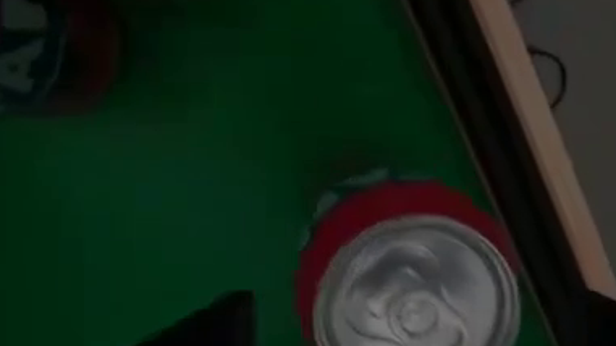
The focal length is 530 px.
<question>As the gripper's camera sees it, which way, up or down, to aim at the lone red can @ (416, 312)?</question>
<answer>In this camera frame, the fingers aim at the lone red can @ (416, 312) once they move down.</answer>
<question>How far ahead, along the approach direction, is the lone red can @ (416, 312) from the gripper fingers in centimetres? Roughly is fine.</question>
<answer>Moving straight along its axis, the tool tip reaches the level of the lone red can @ (416, 312) after 3 cm.</answer>
